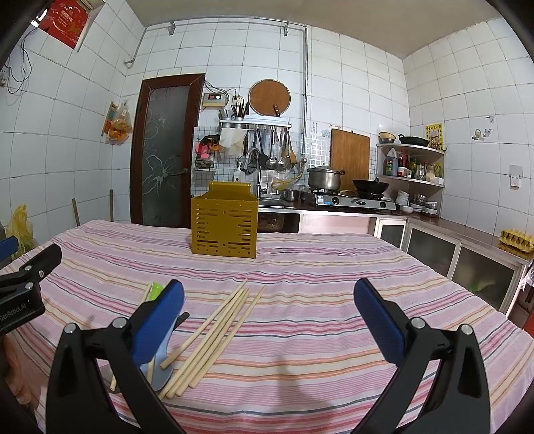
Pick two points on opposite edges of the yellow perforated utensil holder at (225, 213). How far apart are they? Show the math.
True size ≈ 15.0 cm
Edges: (191, 217), (257, 220)
Apparent size = √((257 - 191)² + (220 - 217)²) = 66 px
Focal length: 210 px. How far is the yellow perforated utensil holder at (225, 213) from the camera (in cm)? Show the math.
Distance from the camera = focal length × true size / apparent size = 210 × 15.0 / 66 = 47.7 cm
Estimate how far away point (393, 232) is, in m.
1.374
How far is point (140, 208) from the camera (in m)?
1.677
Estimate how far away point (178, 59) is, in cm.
139.8
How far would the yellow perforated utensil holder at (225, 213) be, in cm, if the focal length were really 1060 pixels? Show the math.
Distance from the camera = focal length × true size / apparent size = 1060 × 15.0 / 66 = 240.9 cm
